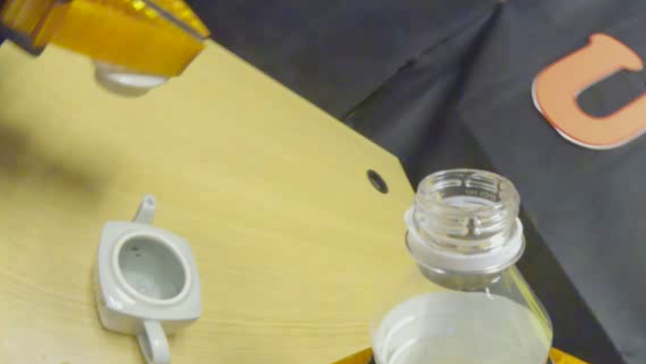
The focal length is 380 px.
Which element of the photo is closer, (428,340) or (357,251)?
(428,340)

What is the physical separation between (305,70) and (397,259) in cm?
77.7

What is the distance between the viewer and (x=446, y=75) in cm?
104.7

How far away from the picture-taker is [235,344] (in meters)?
0.294

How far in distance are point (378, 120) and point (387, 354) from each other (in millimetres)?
1098

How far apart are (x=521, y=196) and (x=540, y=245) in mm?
132

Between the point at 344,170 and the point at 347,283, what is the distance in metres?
0.325

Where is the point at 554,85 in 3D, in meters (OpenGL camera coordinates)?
(0.543, 0.285, -0.726)

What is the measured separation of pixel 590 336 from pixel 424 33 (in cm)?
106.9

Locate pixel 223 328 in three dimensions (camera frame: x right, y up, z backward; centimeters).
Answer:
(-10.5, -14.4, -30.5)

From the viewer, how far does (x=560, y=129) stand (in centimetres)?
65.4

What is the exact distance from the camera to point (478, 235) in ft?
0.281

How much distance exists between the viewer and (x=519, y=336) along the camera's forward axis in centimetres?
8.9

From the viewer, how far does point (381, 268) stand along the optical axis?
0.547 metres

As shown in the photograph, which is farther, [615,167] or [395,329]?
[615,167]

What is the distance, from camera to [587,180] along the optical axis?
558 mm

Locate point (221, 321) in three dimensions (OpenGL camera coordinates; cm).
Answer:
(-10.7, -14.1, -31.4)

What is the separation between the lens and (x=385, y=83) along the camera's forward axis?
118.3 centimetres

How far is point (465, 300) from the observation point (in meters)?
0.095

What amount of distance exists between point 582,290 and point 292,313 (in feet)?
1.568

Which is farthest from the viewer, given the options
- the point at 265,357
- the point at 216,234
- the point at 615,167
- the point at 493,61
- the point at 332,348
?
the point at 493,61

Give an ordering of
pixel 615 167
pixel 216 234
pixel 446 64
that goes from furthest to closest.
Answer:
pixel 446 64 → pixel 615 167 → pixel 216 234

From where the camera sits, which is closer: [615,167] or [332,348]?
[332,348]
